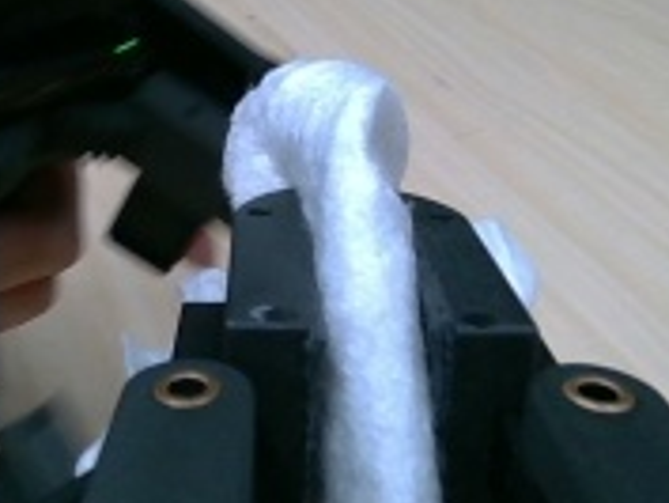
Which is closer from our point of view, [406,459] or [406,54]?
[406,459]

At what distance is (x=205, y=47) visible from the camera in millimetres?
172

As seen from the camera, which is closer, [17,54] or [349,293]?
[349,293]

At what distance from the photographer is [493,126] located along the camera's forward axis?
0.401 m

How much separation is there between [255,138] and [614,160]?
0.938 feet

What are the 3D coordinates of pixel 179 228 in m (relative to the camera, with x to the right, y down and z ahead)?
(-0.035, -0.005, 0.183)

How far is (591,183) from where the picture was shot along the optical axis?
0.371 m

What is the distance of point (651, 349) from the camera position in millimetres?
299

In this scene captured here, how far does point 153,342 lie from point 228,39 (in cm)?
14.0

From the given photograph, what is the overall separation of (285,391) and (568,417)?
2.4cm

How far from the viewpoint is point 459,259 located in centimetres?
8.9

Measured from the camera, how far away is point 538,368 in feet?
0.253

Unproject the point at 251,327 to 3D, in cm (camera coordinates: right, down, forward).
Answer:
(-0.8, 0.7, 7.3)

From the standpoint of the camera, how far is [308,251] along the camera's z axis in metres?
0.088

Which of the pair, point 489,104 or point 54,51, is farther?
point 489,104

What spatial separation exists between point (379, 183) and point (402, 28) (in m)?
0.398

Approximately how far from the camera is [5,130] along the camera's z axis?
14.7 cm

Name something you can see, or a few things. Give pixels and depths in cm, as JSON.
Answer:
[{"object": "white wipe", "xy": [349, 293], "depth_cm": 8.7}]
